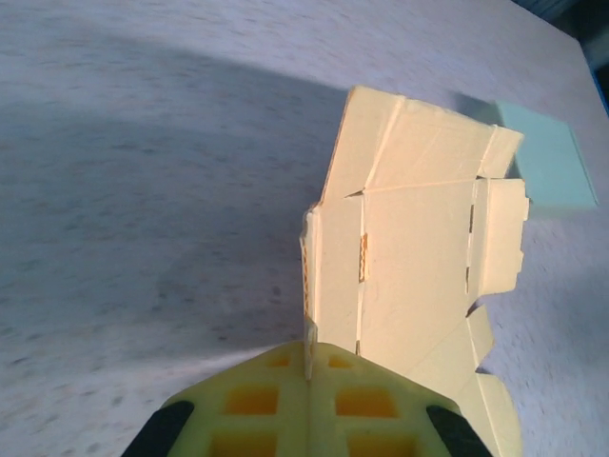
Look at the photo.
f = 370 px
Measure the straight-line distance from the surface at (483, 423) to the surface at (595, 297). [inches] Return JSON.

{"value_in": 11}

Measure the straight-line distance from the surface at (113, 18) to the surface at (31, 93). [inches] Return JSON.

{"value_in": 3}

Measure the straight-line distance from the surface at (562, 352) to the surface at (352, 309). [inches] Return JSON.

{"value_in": 13}

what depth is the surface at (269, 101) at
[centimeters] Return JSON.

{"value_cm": 26}

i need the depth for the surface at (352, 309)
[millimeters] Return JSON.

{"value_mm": 149}

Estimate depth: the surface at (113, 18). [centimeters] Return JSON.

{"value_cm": 21}

